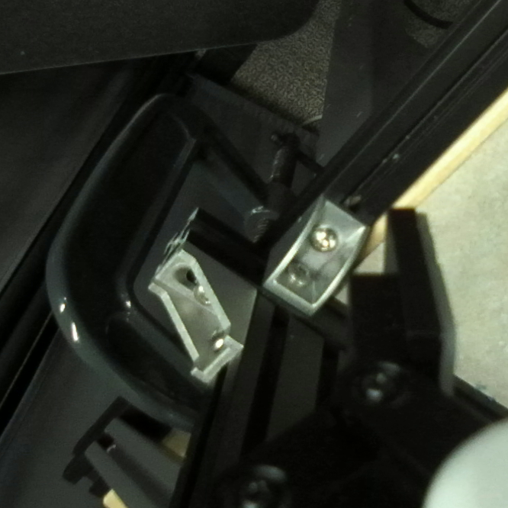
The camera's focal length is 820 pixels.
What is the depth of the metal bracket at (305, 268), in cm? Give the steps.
Physical size ≈ 3.5 cm
Opposite edges: (282, 301), (346, 211)
Size in the image = √((346 - 282)² + (301 - 211)²) = 110 px
Depth = focal length · physical size / size in the image = 820 · 3.5 / 110 = 26.1 cm
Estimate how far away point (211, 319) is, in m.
0.245
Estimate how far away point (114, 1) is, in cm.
40.4
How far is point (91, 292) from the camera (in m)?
0.276
